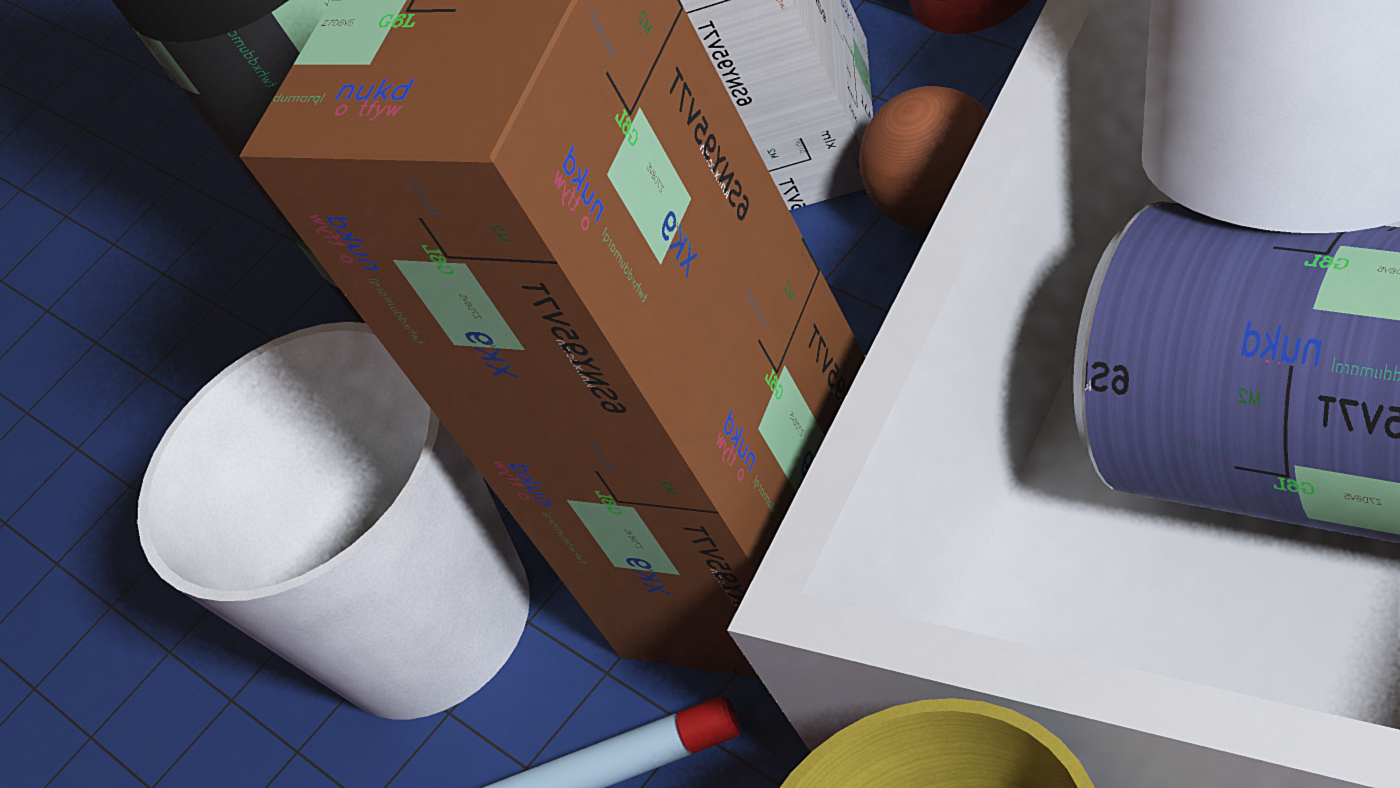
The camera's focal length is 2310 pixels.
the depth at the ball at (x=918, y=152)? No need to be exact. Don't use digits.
Sixty-six centimetres

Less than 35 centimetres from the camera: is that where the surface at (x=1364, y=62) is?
No

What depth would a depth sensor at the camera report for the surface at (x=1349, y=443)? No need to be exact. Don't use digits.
Fifty-two centimetres

